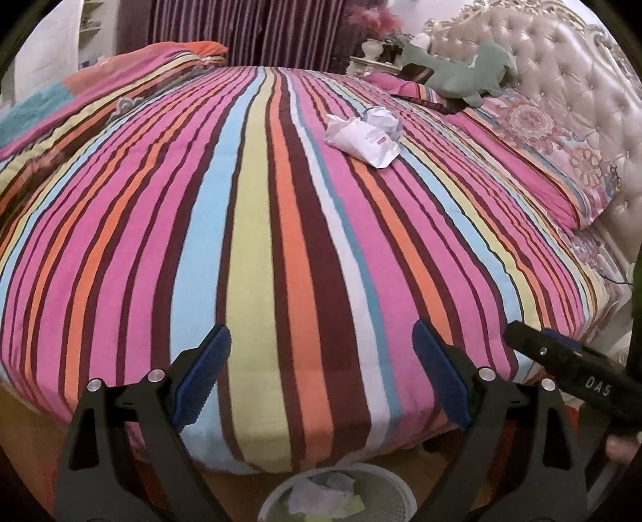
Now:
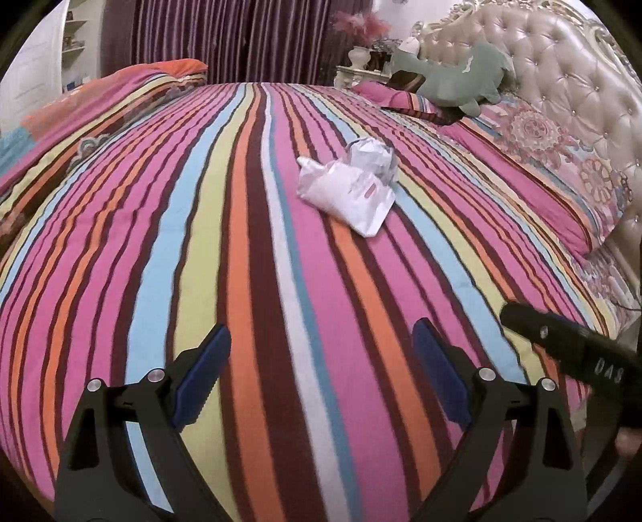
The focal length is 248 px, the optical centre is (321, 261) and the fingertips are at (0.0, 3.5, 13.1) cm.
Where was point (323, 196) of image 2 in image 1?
[346, 140]
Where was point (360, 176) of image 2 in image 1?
[374, 130]
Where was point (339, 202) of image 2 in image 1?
[358, 144]
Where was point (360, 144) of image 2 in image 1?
[374, 110]
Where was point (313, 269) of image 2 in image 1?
[343, 190]
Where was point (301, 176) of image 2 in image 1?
[329, 126]
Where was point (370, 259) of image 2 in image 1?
[381, 182]
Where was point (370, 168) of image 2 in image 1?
[381, 128]
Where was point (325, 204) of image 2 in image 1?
[347, 146]
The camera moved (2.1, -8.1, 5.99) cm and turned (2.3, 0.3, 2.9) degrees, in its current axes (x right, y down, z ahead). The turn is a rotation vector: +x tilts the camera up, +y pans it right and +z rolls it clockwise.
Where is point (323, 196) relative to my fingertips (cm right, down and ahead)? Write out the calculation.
Same point in image 1: (346, 140)
Lens distortion: too large to triangulate
Depth by eye ~ 23.4 cm
Right of the camera ~ 0.3 cm
Down from the camera ~ -6.3 cm
From the fingertips = (right, down, depth) - fingertips = (0.3, -6.3, 23.4) - (0.0, 3.5, 13.1) = (0.3, -9.8, 10.3) cm
Between the fingers? no
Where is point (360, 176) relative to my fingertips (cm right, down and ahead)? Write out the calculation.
Same point in image 1: (374, 130)
Lens distortion: too large to triangulate
Depth by eye ~ 24.2 cm
Right of the camera ~ 4.0 cm
Down from the camera ~ -8.8 cm
From the fingertips = (right, down, depth) - fingertips = (4.0, -8.8, 24.2) - (0.0, 3.5, 13.1) = (4.0, -12.3, 11.1) cm
Between the fingers? no
